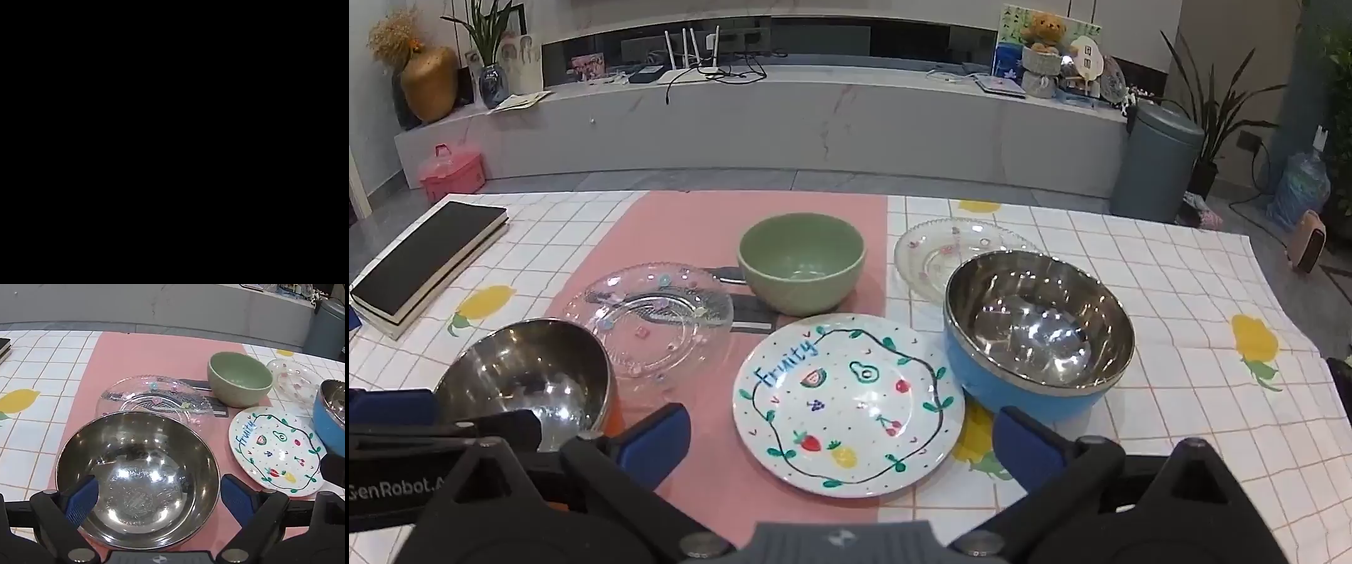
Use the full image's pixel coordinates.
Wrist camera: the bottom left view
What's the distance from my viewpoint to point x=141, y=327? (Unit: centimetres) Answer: approx. 140.2 cm
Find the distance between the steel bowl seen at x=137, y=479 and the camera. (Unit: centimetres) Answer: approx. 22.4 cm
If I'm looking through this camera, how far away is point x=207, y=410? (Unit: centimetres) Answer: approx. 34.8 cm
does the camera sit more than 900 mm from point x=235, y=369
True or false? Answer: false
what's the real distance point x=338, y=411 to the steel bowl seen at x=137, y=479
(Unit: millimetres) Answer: approx. 318 mm
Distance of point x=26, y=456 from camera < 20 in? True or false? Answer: true
